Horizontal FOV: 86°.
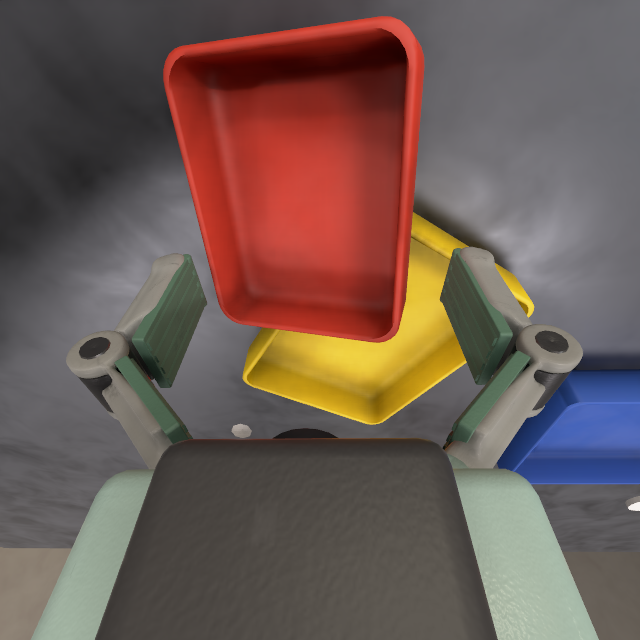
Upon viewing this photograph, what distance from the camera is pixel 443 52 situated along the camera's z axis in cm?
12.4

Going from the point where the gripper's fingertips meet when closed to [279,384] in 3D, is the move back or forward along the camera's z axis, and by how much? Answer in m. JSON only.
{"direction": "forward", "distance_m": 0.097}

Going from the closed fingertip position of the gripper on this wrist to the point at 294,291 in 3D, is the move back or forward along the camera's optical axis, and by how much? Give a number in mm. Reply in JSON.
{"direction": "forward", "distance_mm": 29}

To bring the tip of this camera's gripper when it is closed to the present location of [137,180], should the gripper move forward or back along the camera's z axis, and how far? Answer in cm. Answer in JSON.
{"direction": "forward", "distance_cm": 2.3}

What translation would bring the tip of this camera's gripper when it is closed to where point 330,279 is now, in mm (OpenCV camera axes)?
(4, -1, 19)

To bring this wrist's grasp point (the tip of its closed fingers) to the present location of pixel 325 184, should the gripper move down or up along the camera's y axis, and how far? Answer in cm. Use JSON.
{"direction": "up", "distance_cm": 3.5}

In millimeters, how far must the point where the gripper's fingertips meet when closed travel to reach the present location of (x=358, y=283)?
23

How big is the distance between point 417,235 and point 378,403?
15.3 centimetres

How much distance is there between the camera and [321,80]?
11.6cm

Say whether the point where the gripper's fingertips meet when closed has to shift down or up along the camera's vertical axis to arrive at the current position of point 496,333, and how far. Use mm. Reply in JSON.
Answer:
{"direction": "down", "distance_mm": 21}

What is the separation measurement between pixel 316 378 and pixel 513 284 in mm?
142

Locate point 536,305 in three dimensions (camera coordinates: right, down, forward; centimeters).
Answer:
(13.1, -0.9, 20.8)

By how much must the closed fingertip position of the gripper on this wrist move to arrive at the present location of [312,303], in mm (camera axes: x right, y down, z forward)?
(-4, 10, 26)

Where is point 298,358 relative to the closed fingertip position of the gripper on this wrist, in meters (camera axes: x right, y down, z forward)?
(-0.016, 0.044, 0.106)

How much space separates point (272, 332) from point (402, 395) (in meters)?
0.109

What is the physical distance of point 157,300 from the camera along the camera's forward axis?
4.27 inches

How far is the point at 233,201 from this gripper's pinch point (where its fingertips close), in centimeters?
5.2

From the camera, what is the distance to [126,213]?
0.170 meters

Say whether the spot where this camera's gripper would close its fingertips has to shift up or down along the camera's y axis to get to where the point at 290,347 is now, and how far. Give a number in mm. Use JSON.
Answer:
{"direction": "down", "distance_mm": 36}

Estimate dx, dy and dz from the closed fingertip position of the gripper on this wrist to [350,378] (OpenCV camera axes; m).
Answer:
(0.022, 0.061, 0.121)
